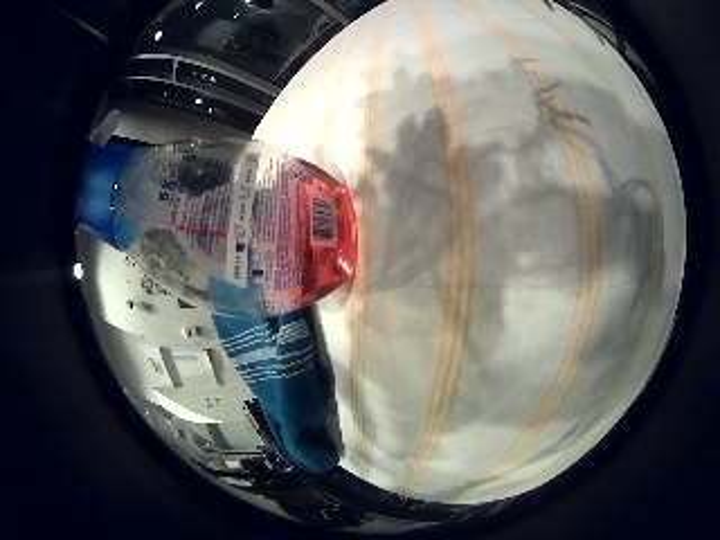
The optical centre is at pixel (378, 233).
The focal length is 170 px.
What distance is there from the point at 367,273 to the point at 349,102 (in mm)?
179

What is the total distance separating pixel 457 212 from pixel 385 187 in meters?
0.050

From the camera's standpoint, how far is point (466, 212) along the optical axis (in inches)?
3.13

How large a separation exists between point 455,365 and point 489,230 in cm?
7.2

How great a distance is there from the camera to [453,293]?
0.076 metres

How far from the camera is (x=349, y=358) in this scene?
10.5 cm

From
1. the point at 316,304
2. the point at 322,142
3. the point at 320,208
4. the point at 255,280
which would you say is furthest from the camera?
the point at 322,142

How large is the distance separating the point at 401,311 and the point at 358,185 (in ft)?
0.304

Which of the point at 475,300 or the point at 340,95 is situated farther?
the point at 340,95

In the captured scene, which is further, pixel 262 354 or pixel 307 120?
pixel 307 120

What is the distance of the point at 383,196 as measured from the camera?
111 mm

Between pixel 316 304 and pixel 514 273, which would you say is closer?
pixel 514 273

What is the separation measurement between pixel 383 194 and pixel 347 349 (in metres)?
0.119

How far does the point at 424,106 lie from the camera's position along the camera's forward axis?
104mm

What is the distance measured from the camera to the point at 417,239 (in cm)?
9.3

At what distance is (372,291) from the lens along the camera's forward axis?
10.4cm

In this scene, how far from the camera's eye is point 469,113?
8.4 cm

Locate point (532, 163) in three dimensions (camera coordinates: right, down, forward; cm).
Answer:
(7.2, -2.9, 6.2)

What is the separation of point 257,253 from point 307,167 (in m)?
0.069

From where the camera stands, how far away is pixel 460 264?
7.7 centimetres

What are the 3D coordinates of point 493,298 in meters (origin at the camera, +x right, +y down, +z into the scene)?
(0.050, 0.034, 0.065)

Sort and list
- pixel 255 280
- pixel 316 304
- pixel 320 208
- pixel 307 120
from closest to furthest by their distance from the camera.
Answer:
pixel 255 280 < pixel 320 208 < pixel 316 304 < pixel 307 120

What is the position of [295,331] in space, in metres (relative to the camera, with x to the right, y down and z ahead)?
(-0.069, 0.084, 0.107)
